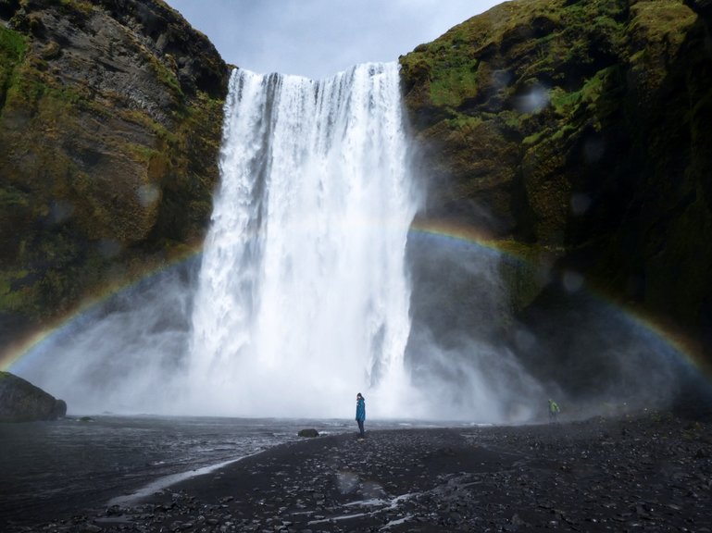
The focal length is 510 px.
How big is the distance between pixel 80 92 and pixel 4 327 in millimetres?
16613

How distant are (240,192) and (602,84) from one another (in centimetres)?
2767

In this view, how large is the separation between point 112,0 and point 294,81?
15.1 metres

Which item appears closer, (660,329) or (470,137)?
(660,329)

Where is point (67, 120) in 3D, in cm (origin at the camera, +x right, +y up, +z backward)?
(-1930, 974, -3403)

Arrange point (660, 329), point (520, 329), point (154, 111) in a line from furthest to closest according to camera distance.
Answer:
point (154, 111), point (520, 329), point (660, 329)

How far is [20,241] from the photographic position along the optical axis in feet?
102

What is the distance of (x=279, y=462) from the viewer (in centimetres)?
1257

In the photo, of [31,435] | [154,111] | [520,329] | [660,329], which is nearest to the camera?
[31,435]

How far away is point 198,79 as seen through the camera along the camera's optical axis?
4375 centimetres

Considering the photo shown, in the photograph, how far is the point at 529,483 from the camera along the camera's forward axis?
9898mm

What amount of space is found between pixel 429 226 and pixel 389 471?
27079 mm

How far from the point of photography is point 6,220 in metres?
30.6

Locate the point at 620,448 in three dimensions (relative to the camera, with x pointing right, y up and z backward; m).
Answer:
(7.17, -4.92, -13.78)

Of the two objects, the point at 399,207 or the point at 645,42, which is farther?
the point at 399,207

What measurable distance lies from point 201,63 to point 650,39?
34.2 m

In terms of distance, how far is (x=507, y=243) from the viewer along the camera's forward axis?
1314 inches

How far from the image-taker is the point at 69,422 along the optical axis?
22578 mm

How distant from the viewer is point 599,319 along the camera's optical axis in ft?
90.9

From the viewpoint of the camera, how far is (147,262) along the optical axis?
36781 millimetres

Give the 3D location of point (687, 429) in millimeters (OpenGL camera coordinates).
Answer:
(10830, -5339, -16641)

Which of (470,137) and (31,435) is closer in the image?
(31,435)

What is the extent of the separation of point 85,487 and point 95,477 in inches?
41.5
